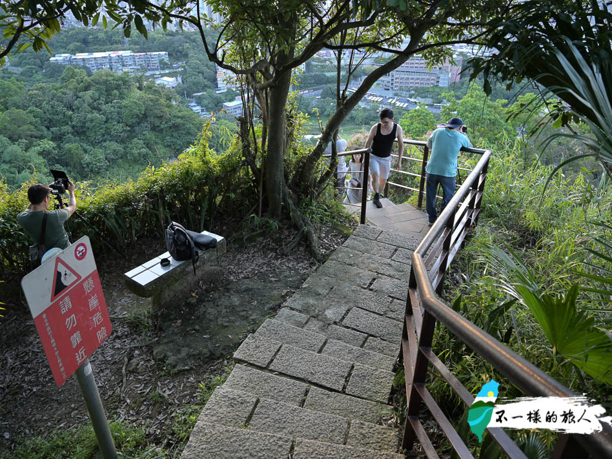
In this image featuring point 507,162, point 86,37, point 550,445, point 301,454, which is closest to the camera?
point 550,445

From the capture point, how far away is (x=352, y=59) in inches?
214

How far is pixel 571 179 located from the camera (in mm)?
6907

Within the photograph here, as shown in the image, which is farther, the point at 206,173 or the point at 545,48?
the point at 206,173

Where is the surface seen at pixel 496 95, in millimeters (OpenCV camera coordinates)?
(10475, -7339, 22766)

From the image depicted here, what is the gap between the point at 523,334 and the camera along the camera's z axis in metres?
2.91

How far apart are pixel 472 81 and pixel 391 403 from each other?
251 cm

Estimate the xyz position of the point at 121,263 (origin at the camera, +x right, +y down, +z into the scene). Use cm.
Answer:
(-234, 43, 516)

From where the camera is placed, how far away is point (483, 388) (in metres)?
1.47

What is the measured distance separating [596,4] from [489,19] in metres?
1.74

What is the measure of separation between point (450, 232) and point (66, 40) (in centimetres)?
1837

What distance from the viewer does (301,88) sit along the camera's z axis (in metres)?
6.07

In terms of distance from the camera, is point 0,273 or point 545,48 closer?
point 545,48

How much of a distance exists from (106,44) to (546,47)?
57.5 feet

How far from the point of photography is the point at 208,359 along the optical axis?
338 centimetres

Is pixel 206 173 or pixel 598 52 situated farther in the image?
pixel 206 173

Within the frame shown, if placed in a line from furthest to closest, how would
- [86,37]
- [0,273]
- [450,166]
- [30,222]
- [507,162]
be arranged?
[86,37]
[507,162]
[450,166]
[0,273]
[30,222]

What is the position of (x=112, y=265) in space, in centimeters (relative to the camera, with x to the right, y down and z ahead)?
(-244, 46, 513)

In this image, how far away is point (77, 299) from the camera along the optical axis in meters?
1.90

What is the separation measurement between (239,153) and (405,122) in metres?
15.4

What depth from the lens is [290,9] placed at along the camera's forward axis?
3.82 m

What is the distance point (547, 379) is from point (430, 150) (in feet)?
18.0

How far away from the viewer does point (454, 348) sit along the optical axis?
8.81ft
